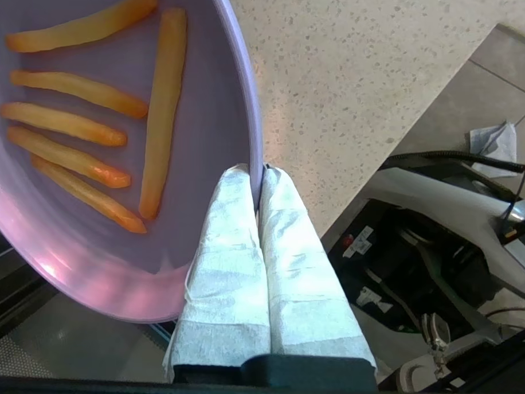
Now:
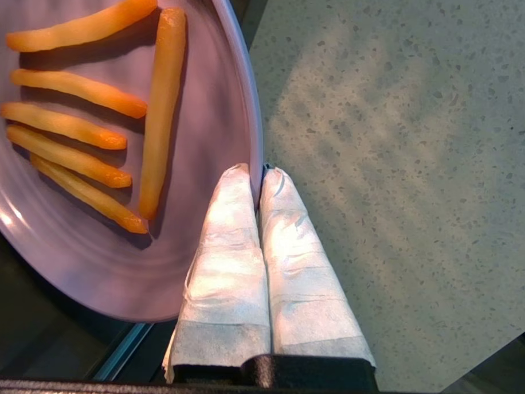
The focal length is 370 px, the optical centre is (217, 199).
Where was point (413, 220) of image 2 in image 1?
hidden
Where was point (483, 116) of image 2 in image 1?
[273, 82]
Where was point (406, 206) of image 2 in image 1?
hidden
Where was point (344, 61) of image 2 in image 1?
hidden
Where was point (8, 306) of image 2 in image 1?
out of view
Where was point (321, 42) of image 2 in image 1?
hidden
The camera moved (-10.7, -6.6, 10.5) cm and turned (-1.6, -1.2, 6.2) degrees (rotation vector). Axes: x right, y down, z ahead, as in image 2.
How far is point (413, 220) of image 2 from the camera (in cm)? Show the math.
In image 1: hidden, so can't triangulate
Depth by eye ≈ 24.6 cm
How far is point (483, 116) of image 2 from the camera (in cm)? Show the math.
In image 1: (273, 82)
Lens distortion: small
With the camera's turn undone = (273, 82) rotated by (1.6, 1.2, -6.2) degrees = (268, 64)
Shift in x = 268 - 483 = -215 px
Pixels from centre = 268 - 217 = 51 px
Depth = (focal length * move right - pixels from centre * move ahead) / shift = (370 * (-10.7) - 51 * 10.5) / (-215) = (-3959 - 535.5) / (-215) = -4494.5 / (-215) = 20.9 cm
